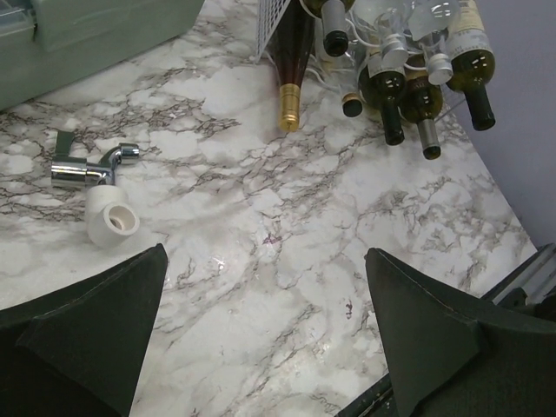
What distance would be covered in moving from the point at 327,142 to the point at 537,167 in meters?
0.506

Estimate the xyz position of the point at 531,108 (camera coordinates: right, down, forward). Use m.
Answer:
(0.520, -0.217, 0.699)

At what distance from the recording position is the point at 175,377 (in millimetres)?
316

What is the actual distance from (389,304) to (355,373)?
0.328 m

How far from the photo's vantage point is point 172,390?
12.26 inches

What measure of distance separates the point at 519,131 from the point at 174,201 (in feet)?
2.425

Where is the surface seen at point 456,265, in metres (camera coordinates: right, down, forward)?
(0.294, 0.088, 0.567)

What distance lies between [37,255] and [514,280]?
2.401 ft

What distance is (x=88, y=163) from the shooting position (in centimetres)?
33.1

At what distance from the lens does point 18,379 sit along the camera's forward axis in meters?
0.066

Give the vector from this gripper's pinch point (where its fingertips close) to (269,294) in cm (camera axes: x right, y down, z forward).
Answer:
(-0.6, 7.5, 24.4)

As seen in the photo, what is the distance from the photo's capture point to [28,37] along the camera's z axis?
27.6 cm

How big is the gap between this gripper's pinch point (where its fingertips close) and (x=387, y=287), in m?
0.053

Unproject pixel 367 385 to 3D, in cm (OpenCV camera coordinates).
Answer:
(10.3, 20.6, 40.4)

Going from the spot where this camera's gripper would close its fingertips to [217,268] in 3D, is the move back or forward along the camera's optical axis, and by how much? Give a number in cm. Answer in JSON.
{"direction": "forward", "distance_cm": 22.7}

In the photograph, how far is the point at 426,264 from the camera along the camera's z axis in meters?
0.533

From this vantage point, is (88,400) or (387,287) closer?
(88,400)

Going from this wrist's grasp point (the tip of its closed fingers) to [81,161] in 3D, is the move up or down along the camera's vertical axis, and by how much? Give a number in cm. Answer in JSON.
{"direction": "up", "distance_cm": 6.9}

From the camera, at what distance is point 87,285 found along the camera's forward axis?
9.8 cm

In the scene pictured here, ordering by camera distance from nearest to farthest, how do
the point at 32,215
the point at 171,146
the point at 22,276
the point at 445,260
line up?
the point at 22,276 < the point at 32,215 < the point at 171,146 < the point at 445,260

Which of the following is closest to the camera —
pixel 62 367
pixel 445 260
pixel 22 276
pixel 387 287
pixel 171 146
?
pixel 62 367

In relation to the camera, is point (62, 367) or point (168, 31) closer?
point (62, 367)

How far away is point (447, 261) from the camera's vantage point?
1.841ft

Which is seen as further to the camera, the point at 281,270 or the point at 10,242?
the point at 281,270

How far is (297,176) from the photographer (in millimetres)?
482

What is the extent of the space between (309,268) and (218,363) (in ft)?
0.519

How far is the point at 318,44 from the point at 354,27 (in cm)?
7.4
